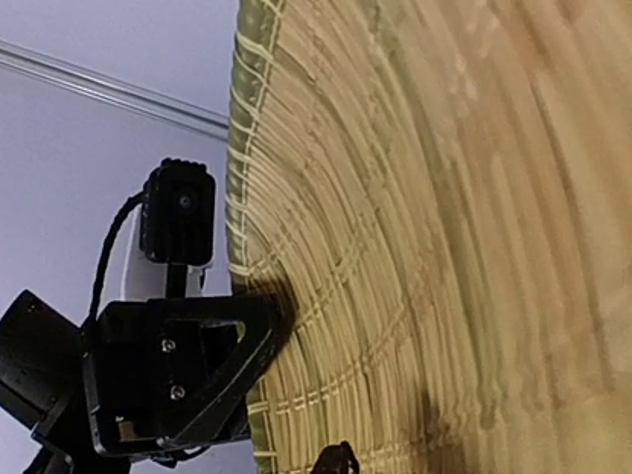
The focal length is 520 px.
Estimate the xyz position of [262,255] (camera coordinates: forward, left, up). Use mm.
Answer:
(186, 19, -7)

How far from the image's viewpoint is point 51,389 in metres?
0.265

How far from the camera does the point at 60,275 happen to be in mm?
684

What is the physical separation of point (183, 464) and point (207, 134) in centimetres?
49.0

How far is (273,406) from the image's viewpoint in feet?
0.611

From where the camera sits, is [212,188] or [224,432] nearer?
[224,432]

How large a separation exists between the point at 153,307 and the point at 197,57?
1.512ft

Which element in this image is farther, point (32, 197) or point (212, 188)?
point (32, 197)

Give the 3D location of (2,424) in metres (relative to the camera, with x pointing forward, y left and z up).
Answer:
(0.632, 0.457, -0.278)

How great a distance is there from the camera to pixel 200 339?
0.695ft

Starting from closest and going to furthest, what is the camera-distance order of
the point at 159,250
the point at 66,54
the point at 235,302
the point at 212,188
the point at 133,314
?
the point at 235,302
the point at 133,314
the point at 159,250
the point at 212,188
the point at 66,54

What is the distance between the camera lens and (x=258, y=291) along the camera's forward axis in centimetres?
19.4

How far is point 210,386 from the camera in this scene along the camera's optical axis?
19.9 centimetres

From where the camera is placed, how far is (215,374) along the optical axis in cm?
19.9

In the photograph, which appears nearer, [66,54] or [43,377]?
[43,377]

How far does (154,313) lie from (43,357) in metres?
0.112

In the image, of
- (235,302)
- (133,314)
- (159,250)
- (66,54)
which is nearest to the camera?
(235,302)

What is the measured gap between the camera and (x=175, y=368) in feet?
0.677

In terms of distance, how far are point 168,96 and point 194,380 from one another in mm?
615

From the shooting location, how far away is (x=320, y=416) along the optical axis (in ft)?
0.512

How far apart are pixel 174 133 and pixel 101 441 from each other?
61.3cm

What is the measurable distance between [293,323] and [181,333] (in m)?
0.060

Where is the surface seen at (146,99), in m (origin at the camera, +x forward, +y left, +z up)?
(0.728, 0.255, 0.198)
